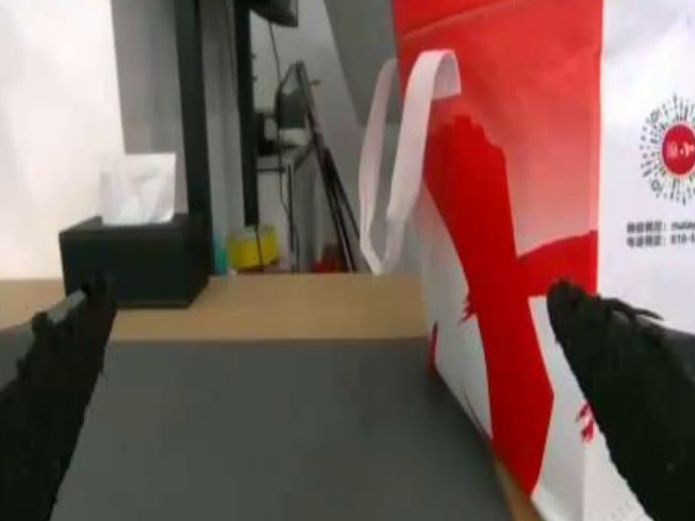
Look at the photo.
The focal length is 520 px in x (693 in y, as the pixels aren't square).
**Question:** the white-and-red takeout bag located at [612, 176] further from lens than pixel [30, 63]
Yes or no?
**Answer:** no

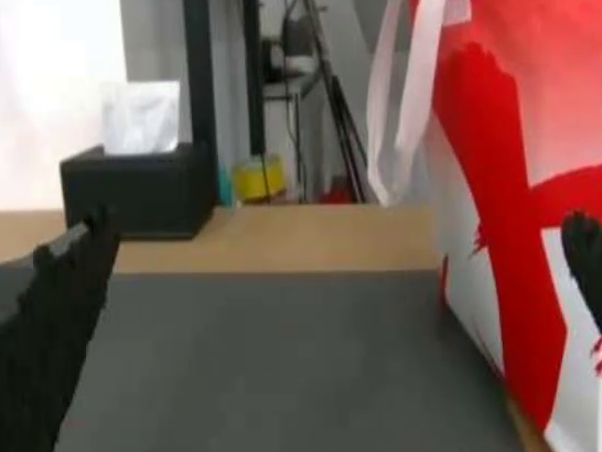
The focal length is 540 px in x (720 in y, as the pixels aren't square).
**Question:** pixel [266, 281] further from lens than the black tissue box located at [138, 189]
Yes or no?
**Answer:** no

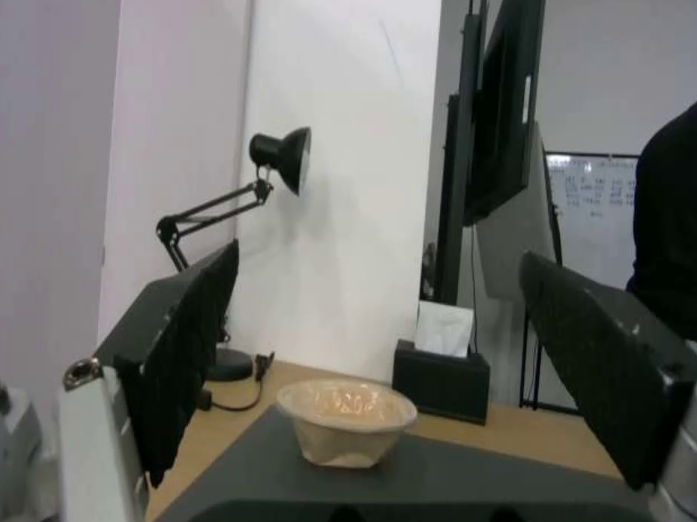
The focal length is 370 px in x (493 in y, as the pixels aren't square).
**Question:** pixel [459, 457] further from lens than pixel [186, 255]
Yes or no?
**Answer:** no

